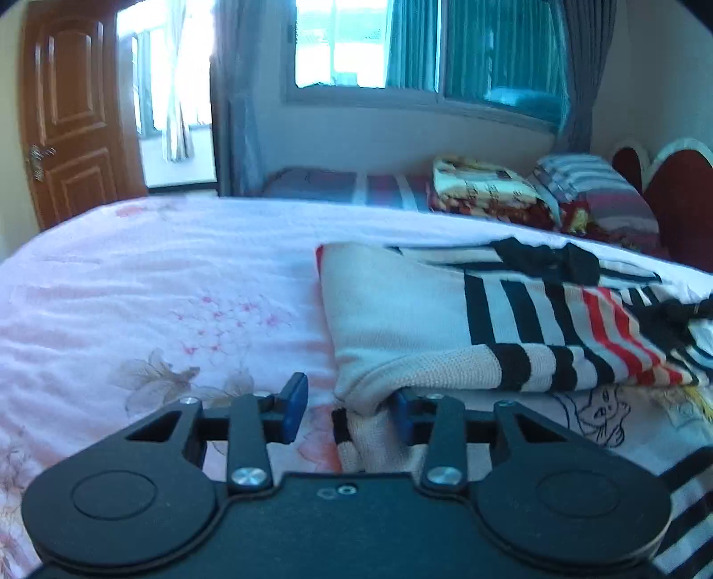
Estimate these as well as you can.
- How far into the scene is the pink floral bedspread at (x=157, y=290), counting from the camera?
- ~242 millimeters.
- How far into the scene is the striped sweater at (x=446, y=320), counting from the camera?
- ~220 millimeters.
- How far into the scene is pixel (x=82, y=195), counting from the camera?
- ~1370 millimeters.
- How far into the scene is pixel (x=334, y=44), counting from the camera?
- ~1458 millimeters.
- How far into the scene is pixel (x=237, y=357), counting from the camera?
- ~190 millimeters.
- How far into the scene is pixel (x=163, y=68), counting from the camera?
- ~2456 millimeters.
